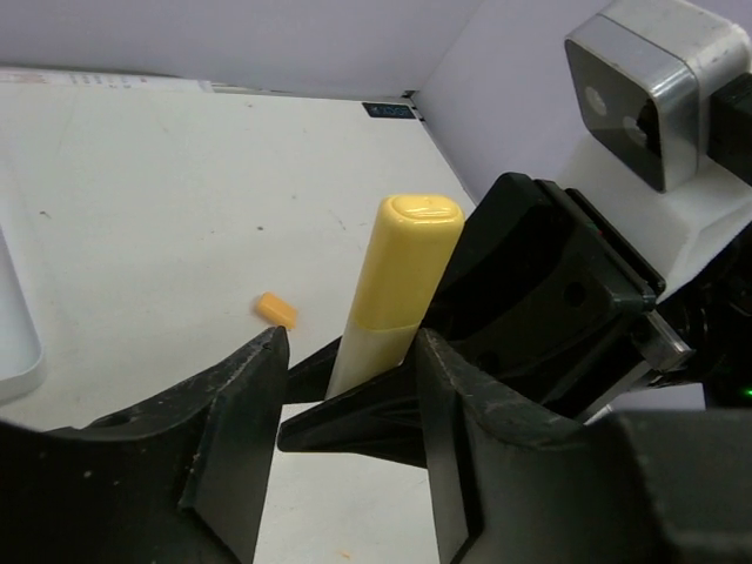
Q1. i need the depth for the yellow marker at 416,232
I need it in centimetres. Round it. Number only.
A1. 11

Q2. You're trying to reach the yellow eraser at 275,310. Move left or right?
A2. left

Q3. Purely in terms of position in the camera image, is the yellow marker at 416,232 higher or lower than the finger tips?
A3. higher

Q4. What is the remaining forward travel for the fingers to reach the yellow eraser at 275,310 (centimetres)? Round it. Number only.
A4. 19

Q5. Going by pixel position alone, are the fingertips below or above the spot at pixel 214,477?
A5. above

